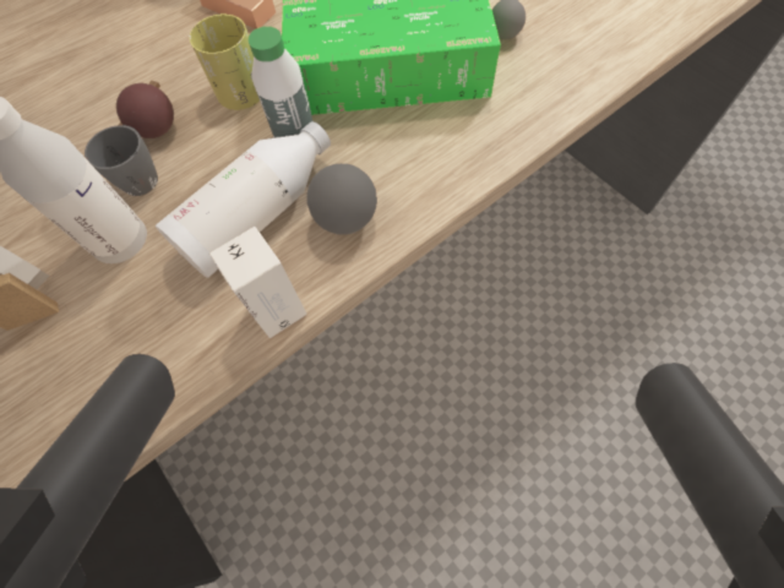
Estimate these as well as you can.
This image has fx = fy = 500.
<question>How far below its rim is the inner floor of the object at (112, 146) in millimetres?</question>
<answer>51 mm</answer>
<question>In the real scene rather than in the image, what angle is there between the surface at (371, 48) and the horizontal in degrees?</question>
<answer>0°</answer>
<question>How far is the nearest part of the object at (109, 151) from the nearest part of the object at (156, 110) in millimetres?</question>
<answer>18 mm</answer>
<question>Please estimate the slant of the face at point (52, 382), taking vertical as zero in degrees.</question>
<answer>90°</answer>
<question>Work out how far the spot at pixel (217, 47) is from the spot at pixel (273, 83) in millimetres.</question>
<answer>152 mm</answer>
